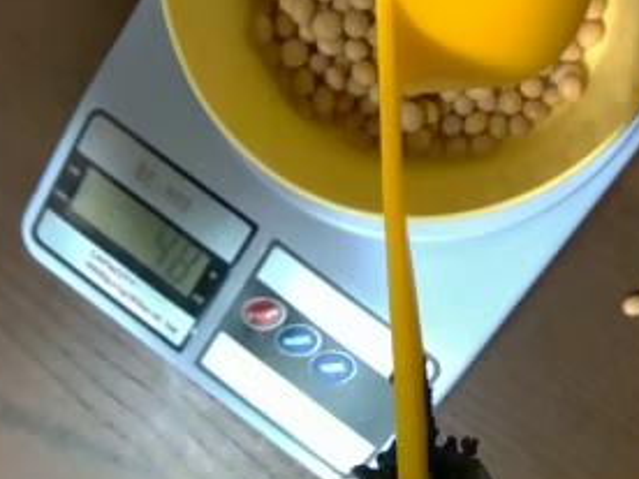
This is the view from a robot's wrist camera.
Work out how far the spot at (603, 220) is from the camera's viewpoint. The spot at (603, 220) sits about 23.6cm away.
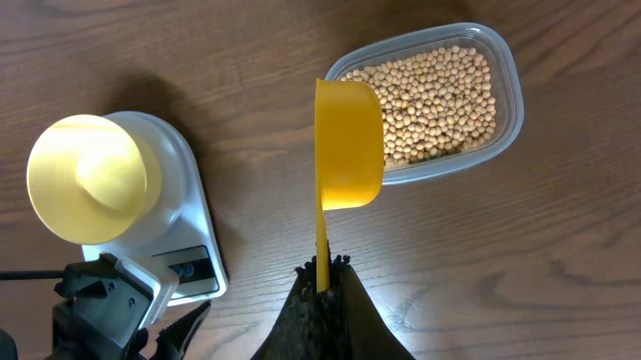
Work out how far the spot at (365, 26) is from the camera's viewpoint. The spot at (365, 26) sits about 34.1cm away.
